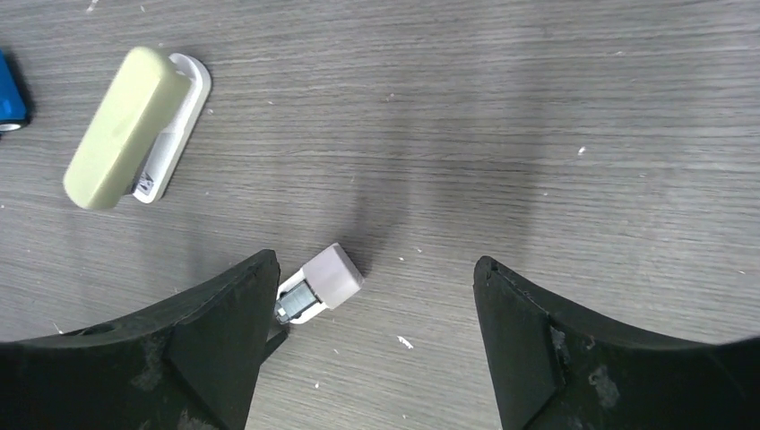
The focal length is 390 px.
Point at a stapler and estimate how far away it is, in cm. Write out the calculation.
Pixel: (138, 132)
Opposite edges: (101, 209), (178, 54)
Span in the image = sqrt((178 - 101)^2 + (209 - 54)^2) = 173 px
Actual span: about 10.3 cm
Depth = focal length * actual span / span in the image = 390 * 10.3 / 173 = 23.2 cm
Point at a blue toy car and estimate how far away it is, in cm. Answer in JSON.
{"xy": [14, 116], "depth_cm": 28.3}
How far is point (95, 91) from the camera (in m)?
0.27
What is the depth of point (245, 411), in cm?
11.2
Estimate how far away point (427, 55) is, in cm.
18.6
